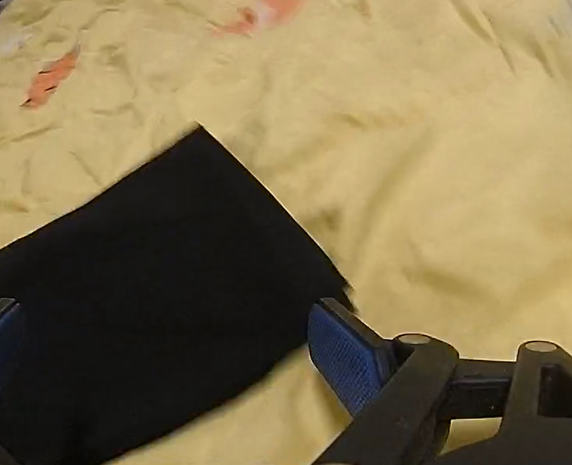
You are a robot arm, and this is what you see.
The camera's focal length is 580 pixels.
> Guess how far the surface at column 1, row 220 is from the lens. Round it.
27 centimetres or so.
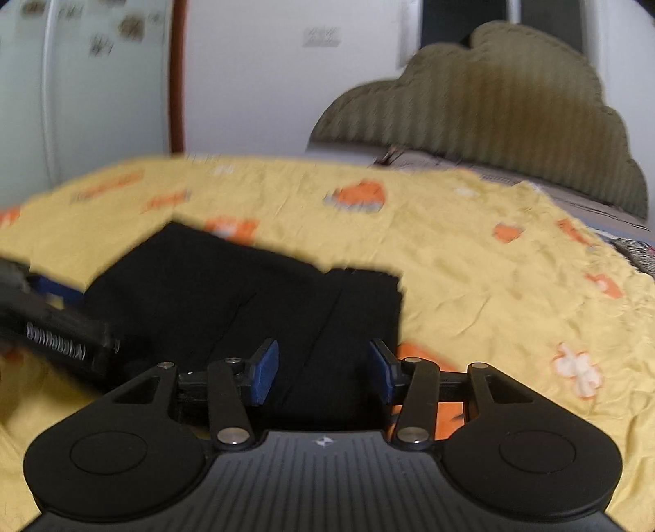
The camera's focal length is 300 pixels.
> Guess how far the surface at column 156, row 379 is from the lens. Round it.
8 centimetres or so.
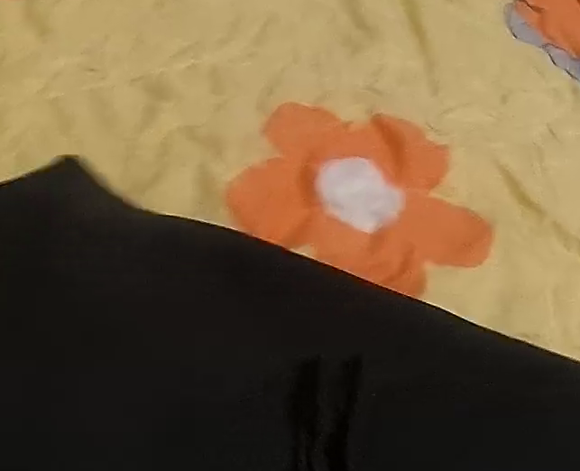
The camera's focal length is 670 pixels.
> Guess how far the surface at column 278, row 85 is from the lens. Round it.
27 centimetres or so.
